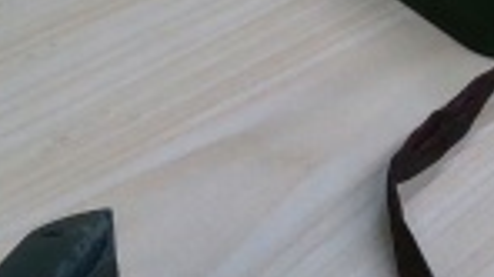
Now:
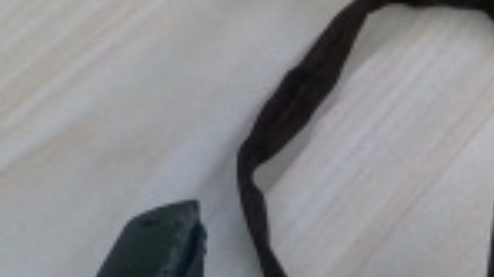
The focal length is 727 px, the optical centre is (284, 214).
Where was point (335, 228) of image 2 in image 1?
[456, 241]
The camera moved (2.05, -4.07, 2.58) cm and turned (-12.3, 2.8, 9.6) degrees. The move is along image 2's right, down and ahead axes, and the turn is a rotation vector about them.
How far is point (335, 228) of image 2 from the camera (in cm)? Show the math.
Match in image 1: (456, 241)
Lens distortion: small
With the camera's turn undone = (456, 241) rotated by (12.3, -2.8, -9.6) degrees = (411, 58)
Shift in y = 58 - 228 = -170 px
Pixels from centre = 58 - 214 = -156 px
Depth = (focal length * move down - pixels from centre * move ahead) / shift = (727 * (-4.07) - (-156) * 2.58) / (-170) = (-2958.89 - (-402.48)) / (-170) = -2556.41 / (-170) = 15.0 cm
